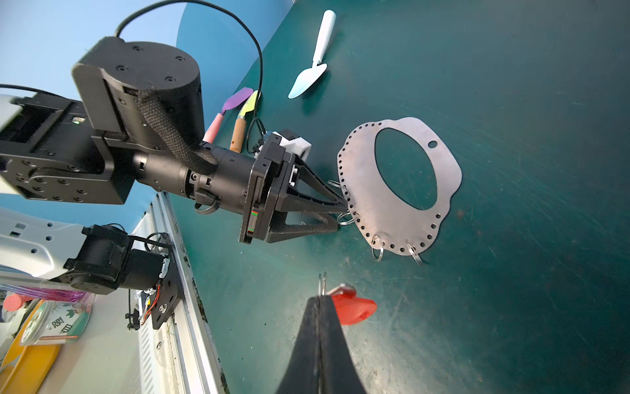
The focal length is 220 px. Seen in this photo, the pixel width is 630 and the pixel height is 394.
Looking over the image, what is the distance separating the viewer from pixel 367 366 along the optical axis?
18.4 cm

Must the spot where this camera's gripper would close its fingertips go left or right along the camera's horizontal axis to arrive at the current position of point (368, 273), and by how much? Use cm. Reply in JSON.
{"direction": "right", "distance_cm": 5.2}

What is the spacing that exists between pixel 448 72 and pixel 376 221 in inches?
7.33

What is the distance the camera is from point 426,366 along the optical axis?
16.3 centimetres

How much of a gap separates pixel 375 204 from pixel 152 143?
216 mm

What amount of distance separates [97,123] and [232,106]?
1.432 ft

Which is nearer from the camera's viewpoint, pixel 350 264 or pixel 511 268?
pixel 511 268

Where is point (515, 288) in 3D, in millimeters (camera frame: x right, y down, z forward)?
(139, 71, 154)

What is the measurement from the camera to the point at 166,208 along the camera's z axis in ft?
1.909

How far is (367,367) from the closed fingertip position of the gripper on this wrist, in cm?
13.8

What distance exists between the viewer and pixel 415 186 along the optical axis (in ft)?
0.741

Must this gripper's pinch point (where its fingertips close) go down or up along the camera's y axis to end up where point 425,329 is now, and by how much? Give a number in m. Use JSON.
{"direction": "down", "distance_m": 0.059}

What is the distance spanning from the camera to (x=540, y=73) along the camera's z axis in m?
0.203

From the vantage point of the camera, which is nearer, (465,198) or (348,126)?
(465,198)

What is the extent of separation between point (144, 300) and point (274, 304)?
32.7 cm

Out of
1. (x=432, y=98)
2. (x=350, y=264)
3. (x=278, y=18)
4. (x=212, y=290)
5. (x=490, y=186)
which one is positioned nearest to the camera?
(x=490, y=186)

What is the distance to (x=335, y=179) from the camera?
0.951ft

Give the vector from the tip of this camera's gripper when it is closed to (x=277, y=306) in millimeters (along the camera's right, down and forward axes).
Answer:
(-46, 89, 166)

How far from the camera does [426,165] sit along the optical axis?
229 mm

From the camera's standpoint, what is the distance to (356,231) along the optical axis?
241 millimetres

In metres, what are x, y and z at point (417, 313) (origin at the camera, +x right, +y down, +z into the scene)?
(0.082, 0.102, 0.180)

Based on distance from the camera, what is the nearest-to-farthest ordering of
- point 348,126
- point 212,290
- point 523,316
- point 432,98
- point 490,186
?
1. point 523,316
2. point 490,186
3. point 432,98
4. point 348,126
5. point 212,290

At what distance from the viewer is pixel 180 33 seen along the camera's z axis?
580 millimetres

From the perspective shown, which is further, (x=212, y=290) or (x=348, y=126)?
(x=212, y=290)

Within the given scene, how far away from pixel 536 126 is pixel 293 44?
529 mm

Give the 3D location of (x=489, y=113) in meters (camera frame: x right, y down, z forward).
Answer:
(0.167, -0.060, 0.214)

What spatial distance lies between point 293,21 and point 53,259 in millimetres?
688
